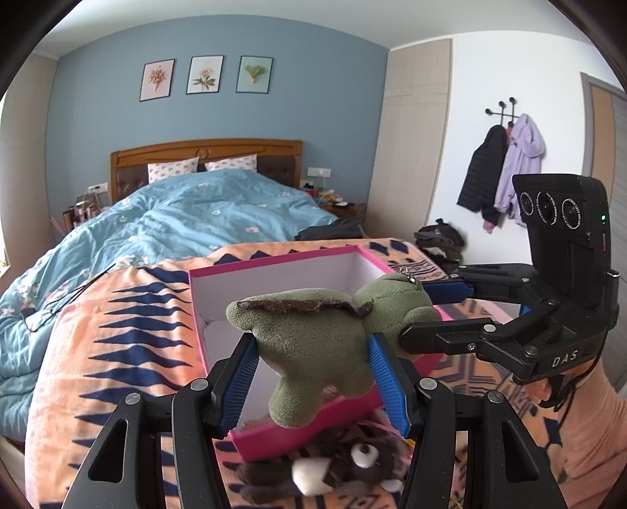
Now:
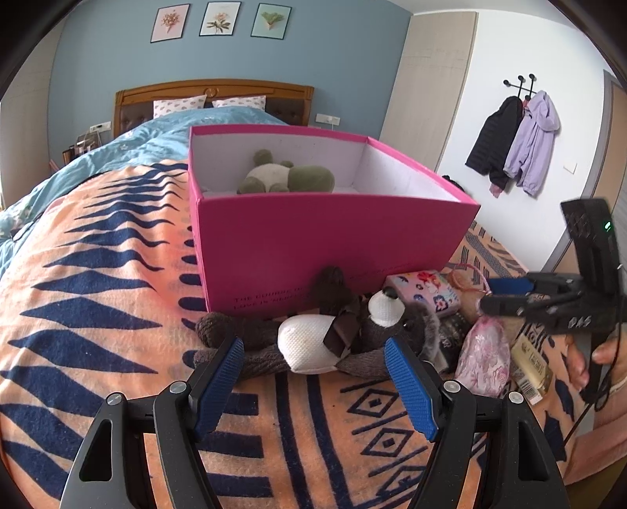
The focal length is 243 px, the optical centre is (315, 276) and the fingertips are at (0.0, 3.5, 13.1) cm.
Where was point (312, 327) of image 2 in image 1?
[315, 469]
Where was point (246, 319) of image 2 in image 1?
[269, 464]
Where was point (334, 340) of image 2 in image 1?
[330, 479]
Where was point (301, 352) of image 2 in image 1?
[309, 487]
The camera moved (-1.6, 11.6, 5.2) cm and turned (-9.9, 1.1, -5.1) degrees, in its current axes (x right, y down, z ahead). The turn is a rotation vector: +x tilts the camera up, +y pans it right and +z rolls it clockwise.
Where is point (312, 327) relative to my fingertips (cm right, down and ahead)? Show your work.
Match in image 1: (315, 469)
Lens distortion: too large to triangulate
Estimated depth ≈ 14.4 cm
Right of the camera = (x - centre x) · depth / focal length = (312 - 315) · 14.4 / 243 = -0.2 cm
Down from the camera = (y - centre y) · depth / focal length = (327 - 276) · 14.4 / 243 = 3.0 cm
Offset = (right, down, depth) - fingertips = (-0.2, 3.0, 14.4) - (0.0, 3.5, 13.1) = (-0.2, -0.5, 1.3) cm
Between the fingers? maybe
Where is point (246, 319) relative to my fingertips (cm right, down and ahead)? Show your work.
Match in image 1: (269, 464)
Lens distortion: too large to triangulate
Estimated depth ≈ 15.7 cm
Right of the camera ≈ -4.7 cm
Down from the camera ≈ 2.9 cm
Offset = (right, down, depth) - fingertips = (-4.7, 2.9, 15.7) - (0.0, 3.5, 13.1) = (-4.7, -0.6, 2.6) cm
Between the fingers? no
